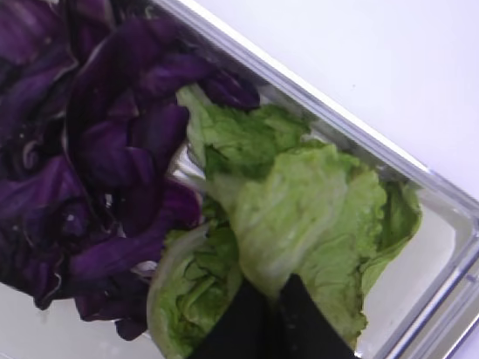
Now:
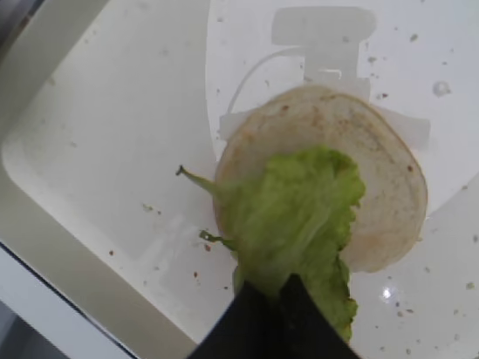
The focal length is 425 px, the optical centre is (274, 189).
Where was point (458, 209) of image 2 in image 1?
out of view
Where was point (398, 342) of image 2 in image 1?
out of view
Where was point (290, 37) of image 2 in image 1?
out of view
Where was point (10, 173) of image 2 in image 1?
out of view
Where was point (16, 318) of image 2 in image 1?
out of view
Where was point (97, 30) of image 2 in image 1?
out of view
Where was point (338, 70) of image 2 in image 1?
out of view
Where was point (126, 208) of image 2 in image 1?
out of view
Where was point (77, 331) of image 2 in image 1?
out of view
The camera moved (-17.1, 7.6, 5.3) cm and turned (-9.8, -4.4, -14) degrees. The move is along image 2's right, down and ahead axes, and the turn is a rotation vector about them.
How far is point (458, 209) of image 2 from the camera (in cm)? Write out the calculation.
In image 1: out of view, so can't triangulate
Depth by eye: about 18.8 cm
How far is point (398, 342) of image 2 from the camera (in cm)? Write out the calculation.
In image 1: out of view, so can't triangulate
Depth by eye: about 21.6 cm
